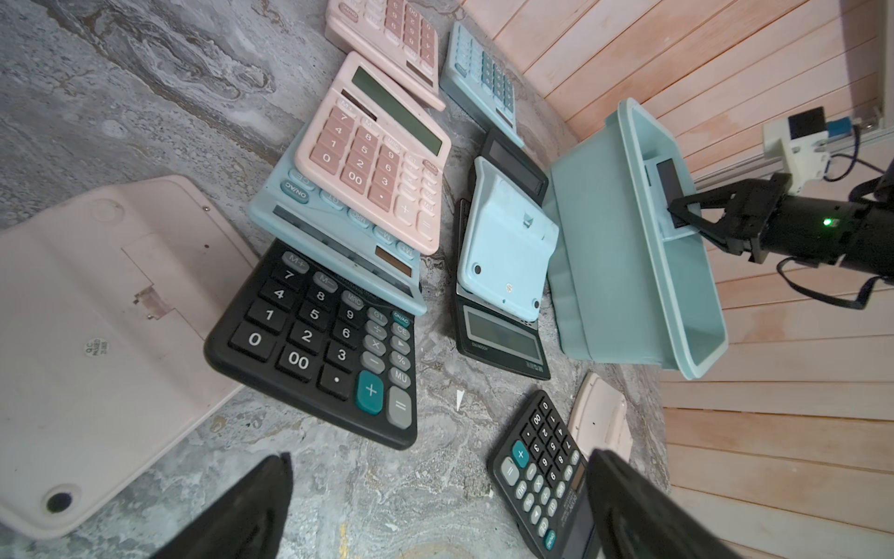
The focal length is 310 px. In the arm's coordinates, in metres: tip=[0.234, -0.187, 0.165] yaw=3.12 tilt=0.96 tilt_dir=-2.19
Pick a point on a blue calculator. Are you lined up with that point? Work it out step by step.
Blue calculator: pixel (293, 208)
Going straight down, the gripper lands at: (337, 431)
Error right in the picture: about -0.028 m
Error up in the picture: about 0.117 m
Picture right, in the arm's axes = (cos(yaw), sin(yaw)) = (cos(3.12), sin(3.12)) = (-1.000, 0.022)
Picture up, in the arm's axes = (-sin(yaw), cos(yaw)) = (-0.022, -1.000)
Move = error right * picture right + error up * picture up = -0.028 * (-1.000, 0.022) + 0.117 * (-0.022, -1.000) = (0.025, -0.118) m
New position = tip + move = (0.234, -0.187) + (0.025, -0.118) = (0.259, -0.305) m
Length of the move = sqrt(0.025^2 + (-0.118)^2) = 0.121 m
Lined up (within 0.02 m)? 0.121 >= 0.02, so no
